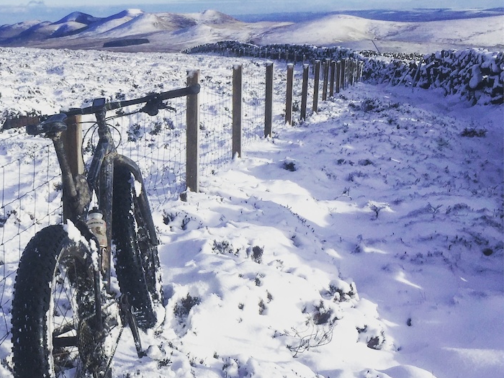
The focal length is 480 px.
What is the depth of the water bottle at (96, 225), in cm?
309.0
